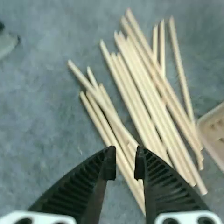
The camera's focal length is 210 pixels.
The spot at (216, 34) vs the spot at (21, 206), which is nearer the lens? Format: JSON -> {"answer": "spot at (21, 206)"}
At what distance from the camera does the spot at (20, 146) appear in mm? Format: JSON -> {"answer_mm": 215}
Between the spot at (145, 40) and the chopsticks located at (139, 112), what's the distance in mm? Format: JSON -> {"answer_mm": 94}
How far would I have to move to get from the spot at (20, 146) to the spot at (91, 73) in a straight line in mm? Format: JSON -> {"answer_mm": 105}
